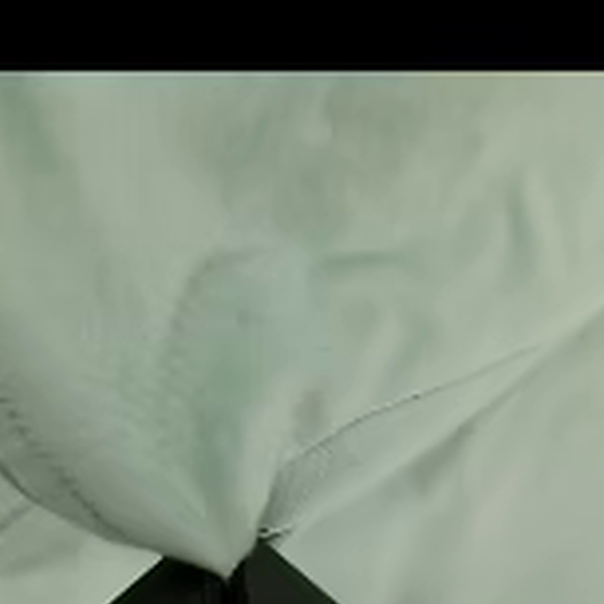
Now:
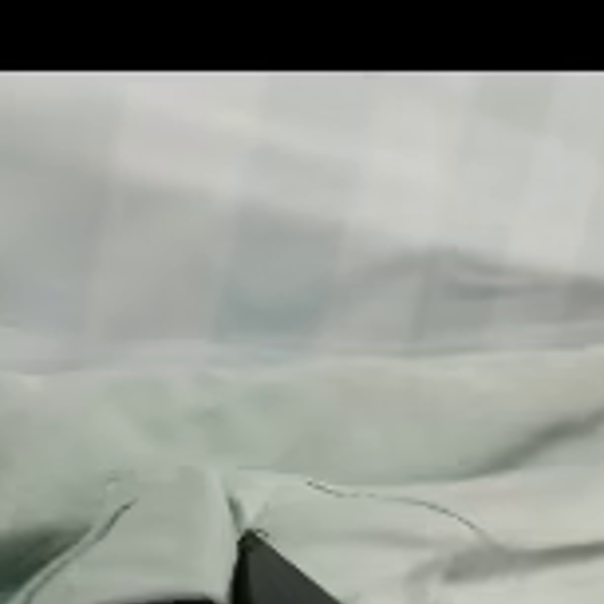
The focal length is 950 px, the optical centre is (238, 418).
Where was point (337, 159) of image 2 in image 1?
out of view
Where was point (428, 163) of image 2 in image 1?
out of view
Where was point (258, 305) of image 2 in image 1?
out of view
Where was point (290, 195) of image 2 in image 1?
out of view
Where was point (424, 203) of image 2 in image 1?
out of view
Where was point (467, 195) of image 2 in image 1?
out of view
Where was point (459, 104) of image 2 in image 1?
out of view
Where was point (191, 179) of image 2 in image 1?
out of view
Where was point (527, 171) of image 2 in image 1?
out of view
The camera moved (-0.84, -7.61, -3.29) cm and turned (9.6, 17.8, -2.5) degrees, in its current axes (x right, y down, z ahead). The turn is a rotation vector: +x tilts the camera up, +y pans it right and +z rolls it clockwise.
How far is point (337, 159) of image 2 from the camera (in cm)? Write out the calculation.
In image 1: out of view, so can't triangulate
Estimated depth ≈ 27.0 cm
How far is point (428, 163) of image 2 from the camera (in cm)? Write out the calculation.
In image 1: out of view, so can't triangulate
Estimated depth ≈ 29.1 cm
